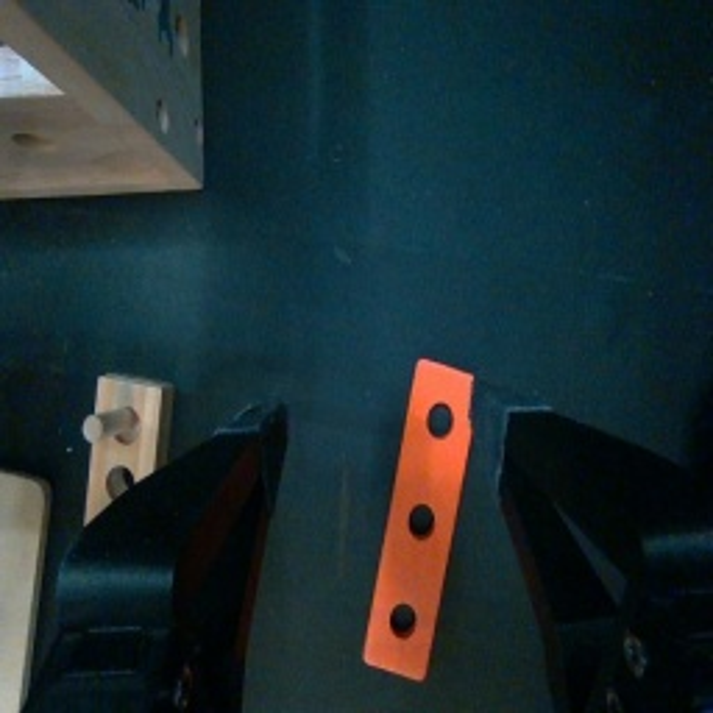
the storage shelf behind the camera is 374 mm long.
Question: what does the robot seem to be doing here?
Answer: it looks like it's about to pick up a flat orange strip with holes in it.

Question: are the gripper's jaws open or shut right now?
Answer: the gripper is open.

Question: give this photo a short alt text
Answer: gripper over an orange strip with holes

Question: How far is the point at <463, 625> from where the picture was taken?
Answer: 193 mm

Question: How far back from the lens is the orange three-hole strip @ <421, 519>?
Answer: 192 mm

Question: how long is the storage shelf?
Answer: the storage shelf is 374 mm long.

